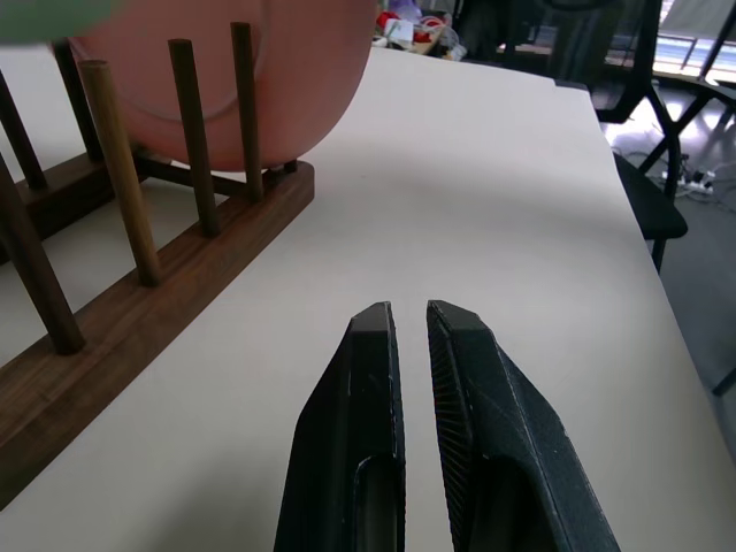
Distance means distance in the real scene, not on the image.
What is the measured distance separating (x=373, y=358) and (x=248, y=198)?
0.176 m

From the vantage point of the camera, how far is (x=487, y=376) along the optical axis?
71mm

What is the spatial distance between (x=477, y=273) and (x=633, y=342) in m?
0.076

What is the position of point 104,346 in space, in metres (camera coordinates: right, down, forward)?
(-0.087, 0.023, 0.149)

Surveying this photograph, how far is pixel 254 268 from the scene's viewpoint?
0.706ft

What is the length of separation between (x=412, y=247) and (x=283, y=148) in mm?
84

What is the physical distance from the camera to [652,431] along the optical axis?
16.4 cm

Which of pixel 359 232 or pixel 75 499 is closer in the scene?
pixel 75 499

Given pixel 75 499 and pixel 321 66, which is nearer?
pixel 75 499

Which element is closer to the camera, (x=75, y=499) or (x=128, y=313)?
(x=75, y=499)

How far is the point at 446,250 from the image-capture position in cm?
24.1

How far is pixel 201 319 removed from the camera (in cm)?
18.6

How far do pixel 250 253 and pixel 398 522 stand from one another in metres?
0.175

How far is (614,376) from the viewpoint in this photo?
184 millimetres

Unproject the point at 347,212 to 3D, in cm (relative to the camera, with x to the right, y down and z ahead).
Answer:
(-1.1, -3.8, 26.3)

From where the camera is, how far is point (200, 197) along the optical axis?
0.192 m

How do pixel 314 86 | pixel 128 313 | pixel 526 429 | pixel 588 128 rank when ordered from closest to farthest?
pixel 526 429
pixel 128 313
pixel 314 86
pixel 588 128

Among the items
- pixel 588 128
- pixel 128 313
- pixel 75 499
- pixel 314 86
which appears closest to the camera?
pixel 75 499

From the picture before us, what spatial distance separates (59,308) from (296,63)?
13.5 centimetres

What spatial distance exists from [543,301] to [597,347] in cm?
3.2

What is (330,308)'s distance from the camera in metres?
0.198

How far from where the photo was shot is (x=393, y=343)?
0.081 m

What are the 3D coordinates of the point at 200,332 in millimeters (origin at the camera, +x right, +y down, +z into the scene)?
(-66, 22, 180)
